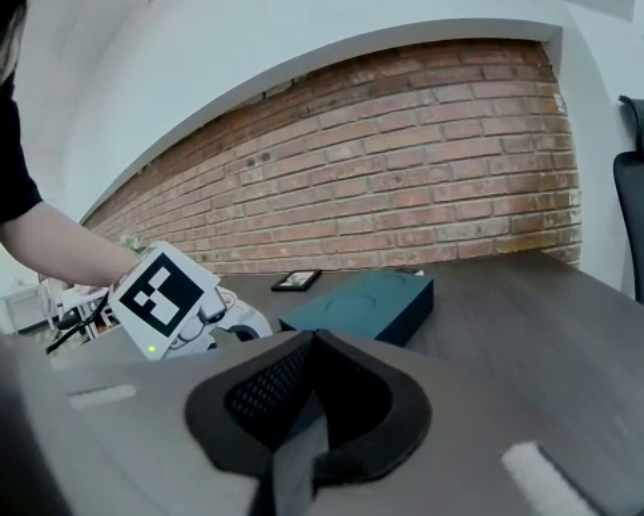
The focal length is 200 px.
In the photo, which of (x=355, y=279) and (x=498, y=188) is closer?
(x=355, y=279)

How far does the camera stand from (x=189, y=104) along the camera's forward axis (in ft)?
1.76

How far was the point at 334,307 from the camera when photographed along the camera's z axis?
0.32 m

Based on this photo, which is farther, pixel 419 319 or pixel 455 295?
pixel 455 295

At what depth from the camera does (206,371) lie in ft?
0.20

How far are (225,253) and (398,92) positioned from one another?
2.901 feet

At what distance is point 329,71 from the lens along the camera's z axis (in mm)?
485

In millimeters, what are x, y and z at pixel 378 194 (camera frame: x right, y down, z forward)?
(170, -185, 566)

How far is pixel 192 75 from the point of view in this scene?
0.50m

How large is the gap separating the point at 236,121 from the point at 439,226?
81.8 centimetres

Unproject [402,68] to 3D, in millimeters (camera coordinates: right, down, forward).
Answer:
(248, -553, 421)

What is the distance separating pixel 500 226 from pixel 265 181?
779mm

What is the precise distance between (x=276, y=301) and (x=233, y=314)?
33.5cm

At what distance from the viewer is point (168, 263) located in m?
0.15

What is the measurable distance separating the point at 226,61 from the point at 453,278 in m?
0.96

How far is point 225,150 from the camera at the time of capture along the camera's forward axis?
2.265 ft

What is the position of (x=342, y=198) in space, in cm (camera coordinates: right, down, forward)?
(6.5, -18.3, 60.4)

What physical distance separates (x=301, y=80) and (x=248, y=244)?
639 mm

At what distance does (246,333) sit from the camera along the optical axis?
8.89 inches

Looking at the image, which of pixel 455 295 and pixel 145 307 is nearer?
pixel 145 307

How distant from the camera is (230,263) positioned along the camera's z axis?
834 mm

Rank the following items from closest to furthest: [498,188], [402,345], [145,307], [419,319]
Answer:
[145,307] < [402,345] < [419,319] < [498,188]

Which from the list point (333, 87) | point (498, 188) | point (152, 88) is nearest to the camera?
point (498, 188)
